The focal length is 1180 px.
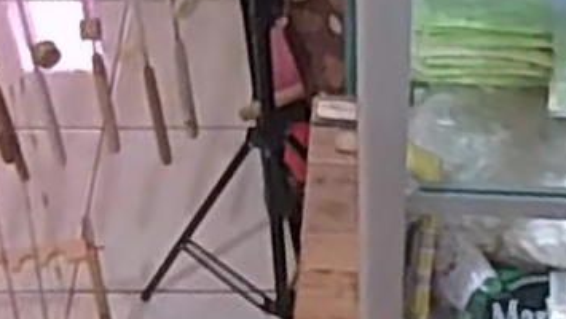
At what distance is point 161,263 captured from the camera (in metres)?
1.969

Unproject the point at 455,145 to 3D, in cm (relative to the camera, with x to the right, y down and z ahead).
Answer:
(13.6, -1.1, 93.0)

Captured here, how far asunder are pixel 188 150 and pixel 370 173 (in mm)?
1430

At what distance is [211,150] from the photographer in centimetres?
211.6

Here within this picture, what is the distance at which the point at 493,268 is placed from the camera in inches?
34.51

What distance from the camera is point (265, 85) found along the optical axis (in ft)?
5.326

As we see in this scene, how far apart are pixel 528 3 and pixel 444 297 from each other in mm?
227

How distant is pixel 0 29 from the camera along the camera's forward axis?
1.462 metres

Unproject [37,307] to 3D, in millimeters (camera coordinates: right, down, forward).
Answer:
(-360, 216, 1761)

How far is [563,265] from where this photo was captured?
888mm

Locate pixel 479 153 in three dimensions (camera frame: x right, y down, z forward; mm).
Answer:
(153, -4, 917)

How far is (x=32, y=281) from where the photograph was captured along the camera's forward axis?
1704mm

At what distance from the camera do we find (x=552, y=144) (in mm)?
875

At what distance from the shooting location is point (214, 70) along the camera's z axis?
2034 millimetres

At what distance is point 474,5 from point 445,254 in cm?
18.7
